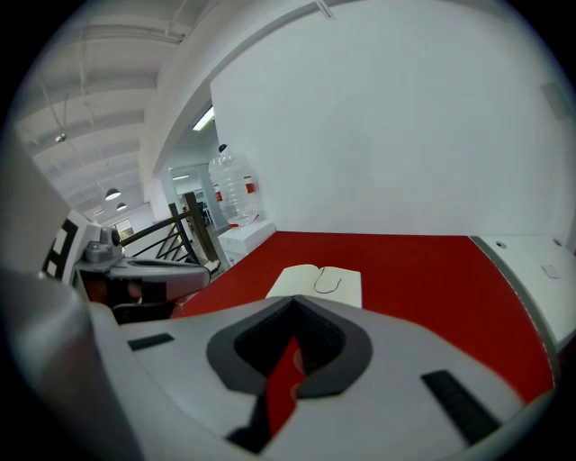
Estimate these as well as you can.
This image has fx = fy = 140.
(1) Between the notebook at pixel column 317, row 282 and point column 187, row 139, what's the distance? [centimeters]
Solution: About 526.4 cm.
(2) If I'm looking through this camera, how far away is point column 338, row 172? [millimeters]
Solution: 618 mm, roughly.
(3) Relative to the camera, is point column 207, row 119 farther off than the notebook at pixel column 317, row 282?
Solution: Yes.
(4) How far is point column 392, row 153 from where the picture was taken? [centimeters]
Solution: Approximately 46.5 cm.
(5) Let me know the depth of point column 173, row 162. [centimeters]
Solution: It's roughly 311.3 cm from the lens.
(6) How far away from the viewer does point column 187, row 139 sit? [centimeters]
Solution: Maybe 319.0 cm.
